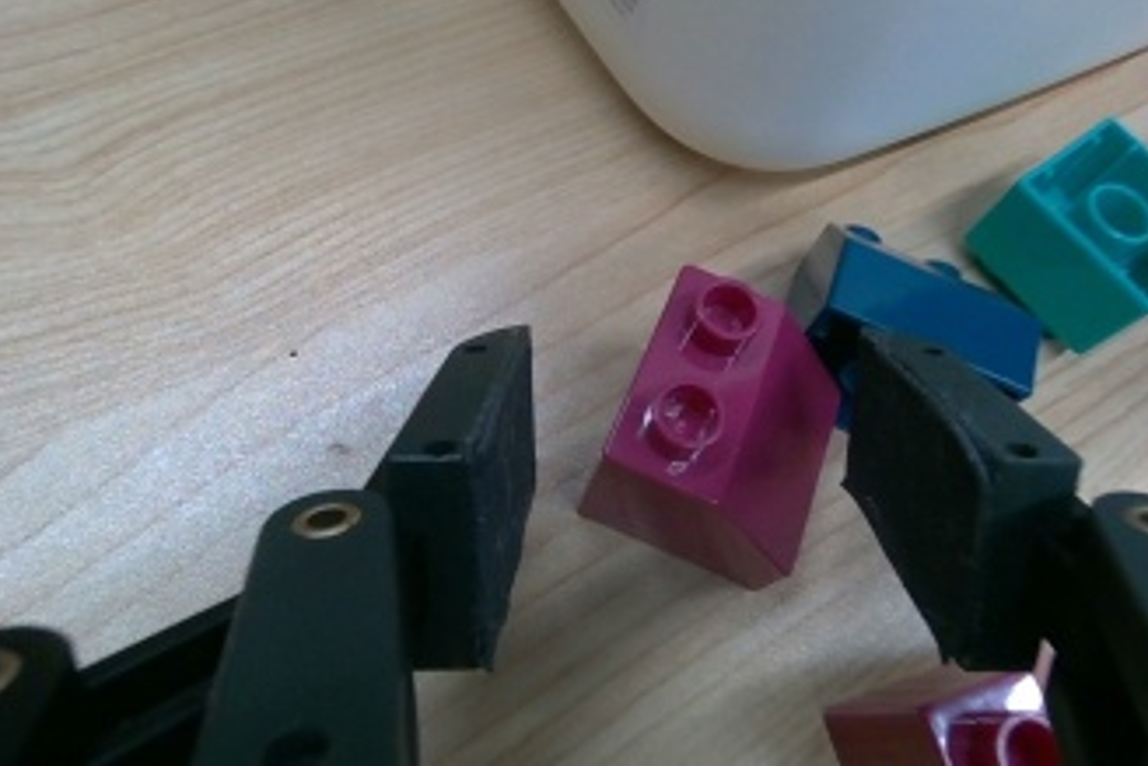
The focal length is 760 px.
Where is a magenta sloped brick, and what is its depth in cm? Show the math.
Position in the image: (715, 449)
Opposite edges: (632, 387), (819, 466)
Apparent span = √((819 − 632)² + (466 − 387)²) = 203 px
Real span ≈ 2.6 cm
Depth = focal length × real span / apparent span = 760 × 2.6 / 203 = 9.7 cm
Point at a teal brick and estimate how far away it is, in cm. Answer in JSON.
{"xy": [1100, 232], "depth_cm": 13.6}
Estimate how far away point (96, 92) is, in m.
0.136
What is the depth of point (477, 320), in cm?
12.9
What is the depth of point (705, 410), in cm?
9.6
